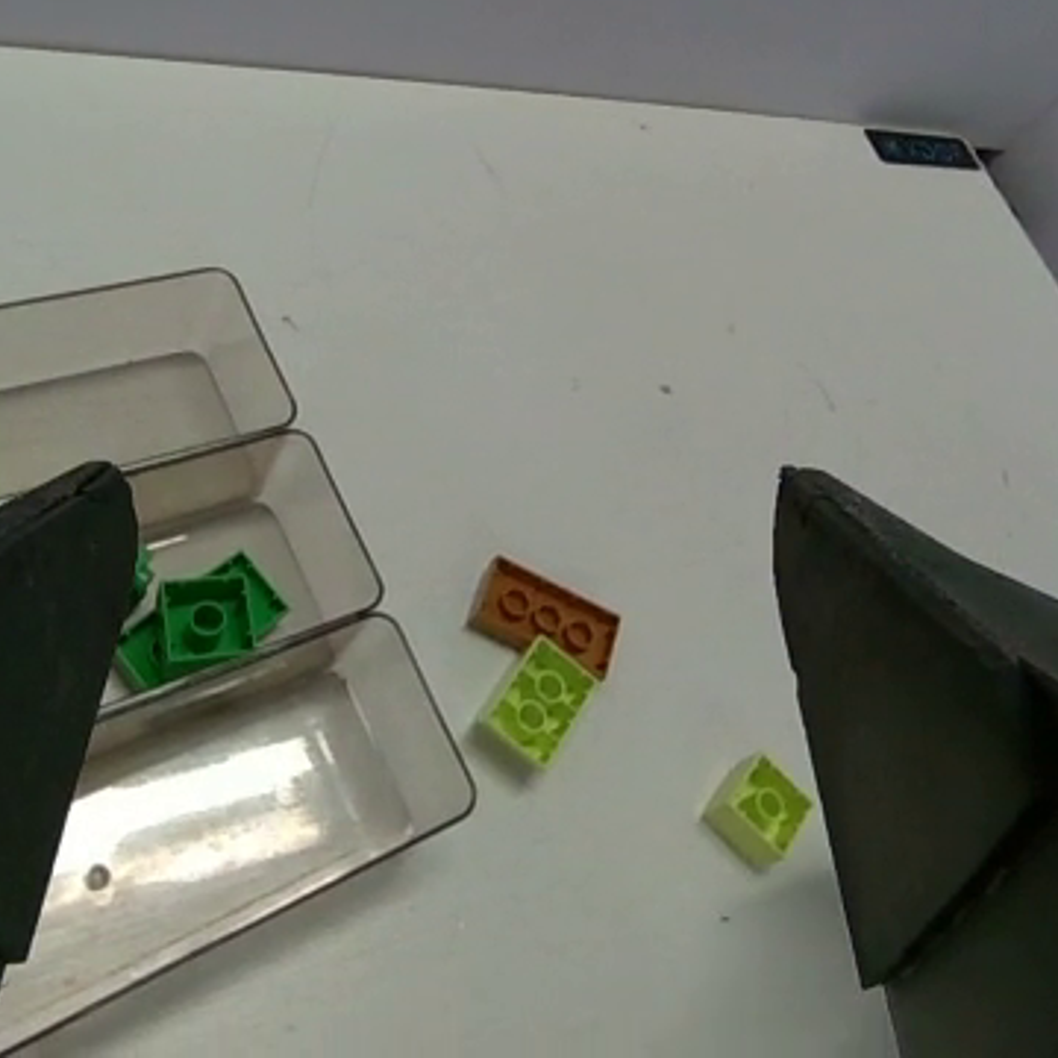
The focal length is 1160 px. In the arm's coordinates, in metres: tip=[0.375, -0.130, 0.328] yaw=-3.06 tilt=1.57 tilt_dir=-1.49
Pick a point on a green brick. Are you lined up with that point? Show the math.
Green brick: pixel (756, 809)
Spot straight below the gripper: (92, 973)
Offset right in the image ~ 0.251 m
Offset up in the image ~ 0.080 m
Image right, in the arm's axes = (cos(yaw), sin(yaw)) = (cos(-3.06), sin(-3.06)) = (-0.997, -0.082)
Image up, in the arm's axes = (-sin(yaw), cos(yaw)) = (0.082, -0.997)
Move = offset right * image right + offset up * image up = 0.251 * (-0.997, -0.082) + 0.080 * (0.082, -0.997) = (-0.244, -0.100) m
New position = tip + move = (0.375, -0.130) + (-0.244, -0.100) = (0.131, -0.230) m
Distance to move = sqrt((-0.244)**2 + (-0.100)**2) = 0.264 m
Lined up (within 0.02 m)? 0.264 >= 0.02, so no
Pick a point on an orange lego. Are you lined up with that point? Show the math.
Orange lego: pixel (521, 609)
Spot straight below the gripper: (92, 973)
Offset right in the image ~ 0.148 m
Offset up in the image ~ 0.155 m
Image right, in the arm's axes = (cos(yaw), sin(yaw)) = (cos(-3.06), sin(-3.06)) = (-0.997, -0.082)
Image up, in the arm's axes = (-sin(yaw), cos(yaw)) = (0.082, -0.997)
Move = offset right * image right + offset up * image up = 0.148 * (-0.997, -0.082) + 0.155 * (0.082, -0.997) = (-0.135, -0.167) m
New position = tip + move = (0.375, -0.130) + (-0.135, -0.167) = (0.240, -0.297) m
Distance to move = sqrt((-0.135)**2 + (-0.167)**2) = 0.215 m
Lined up (within 0.02 m)? 0.215 >= 0.02, so no
